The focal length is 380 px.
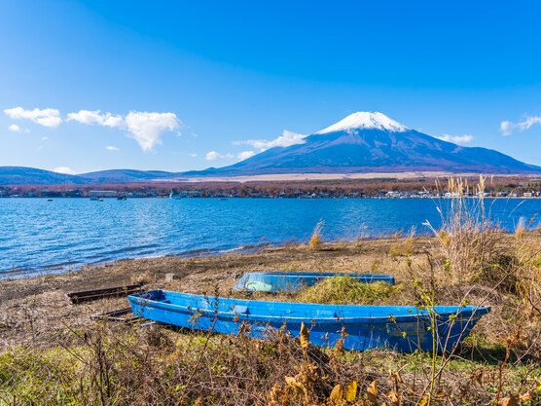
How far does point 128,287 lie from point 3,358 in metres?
8.36

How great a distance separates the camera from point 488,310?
4915 millimetres

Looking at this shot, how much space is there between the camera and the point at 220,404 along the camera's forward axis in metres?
2.95

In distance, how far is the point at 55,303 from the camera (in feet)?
35.5

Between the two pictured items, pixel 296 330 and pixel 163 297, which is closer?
pixel 296 330

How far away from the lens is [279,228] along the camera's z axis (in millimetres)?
39019

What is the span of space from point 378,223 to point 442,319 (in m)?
38.1

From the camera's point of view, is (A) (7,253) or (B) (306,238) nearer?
(A) (7,253)

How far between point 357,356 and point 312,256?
1438 cm

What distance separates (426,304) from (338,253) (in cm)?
1627

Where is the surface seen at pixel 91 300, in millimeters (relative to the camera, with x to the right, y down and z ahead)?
(-5143, 2813, 11064)

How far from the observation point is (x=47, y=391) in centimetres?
333

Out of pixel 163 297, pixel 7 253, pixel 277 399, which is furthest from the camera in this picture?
pixel 7 253

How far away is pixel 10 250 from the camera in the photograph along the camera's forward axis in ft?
82.2

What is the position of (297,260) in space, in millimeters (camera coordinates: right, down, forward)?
(1232, 2635, 17250)

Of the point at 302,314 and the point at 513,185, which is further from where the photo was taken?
the point at 513,185

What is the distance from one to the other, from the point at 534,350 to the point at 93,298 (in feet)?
35.2

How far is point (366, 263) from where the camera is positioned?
13894 mm

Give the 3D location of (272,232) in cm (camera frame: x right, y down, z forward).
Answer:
(25, 277, 3566)

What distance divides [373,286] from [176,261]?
13246mm

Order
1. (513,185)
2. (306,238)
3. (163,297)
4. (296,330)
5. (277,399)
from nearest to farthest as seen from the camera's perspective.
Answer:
(277,399) < (296,330) < (163,297) < (306,238) < (513,185)

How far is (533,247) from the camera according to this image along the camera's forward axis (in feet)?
20.8

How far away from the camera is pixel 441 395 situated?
7.78ft
